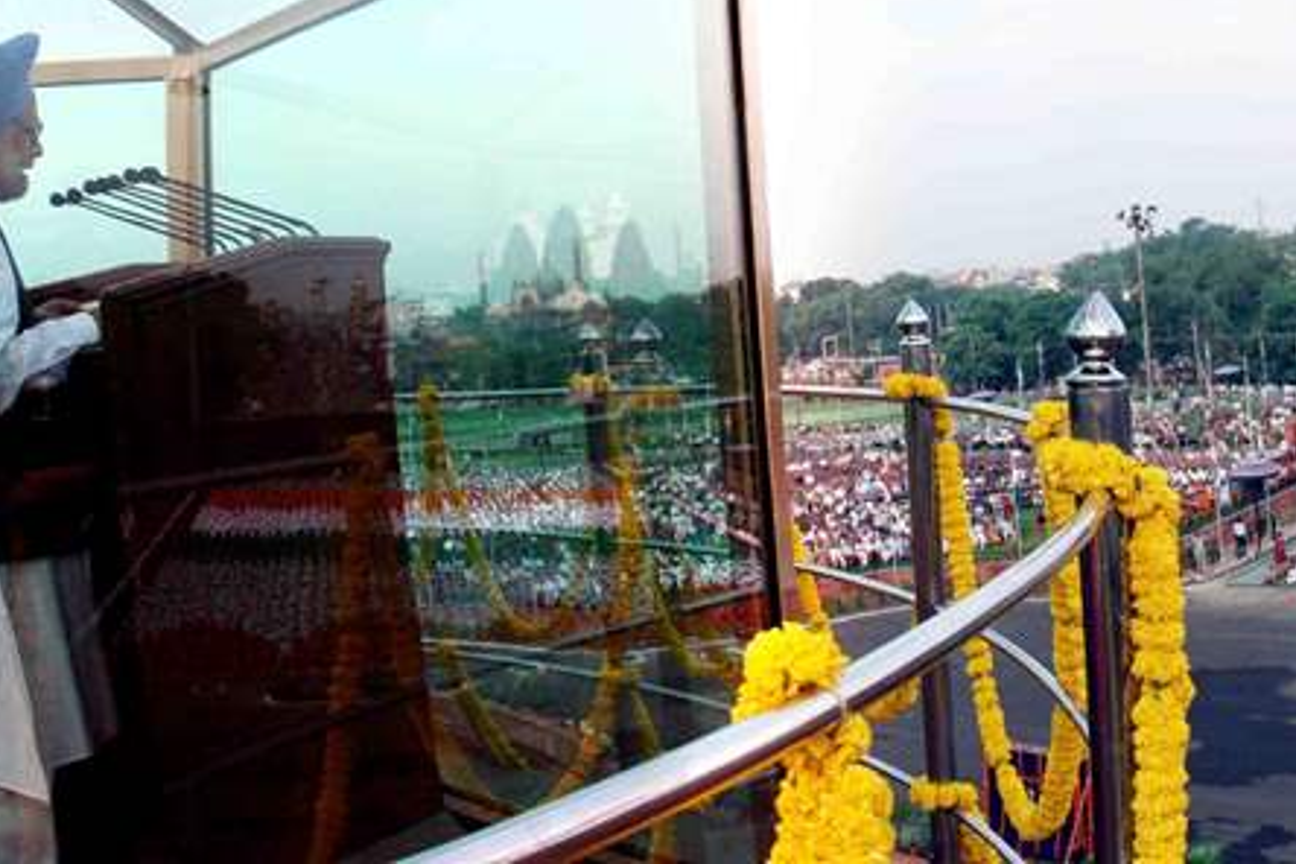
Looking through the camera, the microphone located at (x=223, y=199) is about 4.0 m away.
